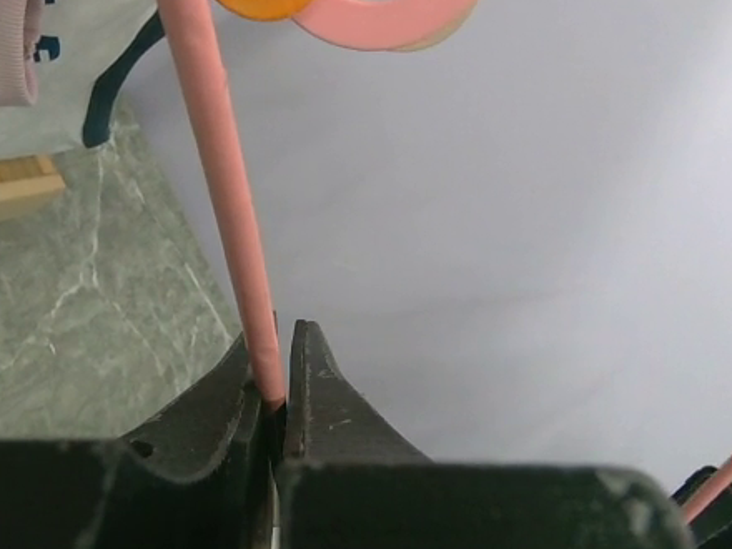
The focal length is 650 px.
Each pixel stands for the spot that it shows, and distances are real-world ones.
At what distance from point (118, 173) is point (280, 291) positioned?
22.8 cm

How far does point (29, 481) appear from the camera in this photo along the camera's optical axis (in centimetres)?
3.2

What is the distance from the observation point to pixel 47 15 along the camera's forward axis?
0.30 metres

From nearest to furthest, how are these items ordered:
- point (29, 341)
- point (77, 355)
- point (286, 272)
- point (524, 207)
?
point (29, 341), point (77, 355), point (524, 207), point (286, 272)

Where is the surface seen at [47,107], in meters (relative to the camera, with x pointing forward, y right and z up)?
(0.351, -0.180, 0.094)

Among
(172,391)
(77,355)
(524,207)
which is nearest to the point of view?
(77,355)

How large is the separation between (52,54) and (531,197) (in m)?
0.48

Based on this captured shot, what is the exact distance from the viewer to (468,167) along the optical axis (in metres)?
0.68

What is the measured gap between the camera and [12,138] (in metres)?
0.37

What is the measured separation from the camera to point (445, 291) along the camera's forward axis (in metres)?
0.71

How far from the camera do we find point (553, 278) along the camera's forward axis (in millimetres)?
679

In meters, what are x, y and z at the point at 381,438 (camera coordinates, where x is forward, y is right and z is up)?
(0.083, 0.002, -0.021)

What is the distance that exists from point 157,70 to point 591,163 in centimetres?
50.7

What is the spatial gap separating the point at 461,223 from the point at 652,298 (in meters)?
0.20

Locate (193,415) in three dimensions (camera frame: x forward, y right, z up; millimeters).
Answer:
(88, -23, -19)

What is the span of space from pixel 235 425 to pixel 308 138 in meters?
0.67

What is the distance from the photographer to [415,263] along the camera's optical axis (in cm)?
71.9

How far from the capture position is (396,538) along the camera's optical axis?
0.03 metres

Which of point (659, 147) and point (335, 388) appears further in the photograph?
point (659, 147)

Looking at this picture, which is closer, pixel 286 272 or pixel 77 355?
pixel 77 355

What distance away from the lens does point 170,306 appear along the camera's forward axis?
2.207 feet

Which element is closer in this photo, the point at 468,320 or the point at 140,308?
the point at 140,308

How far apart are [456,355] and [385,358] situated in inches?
3.23
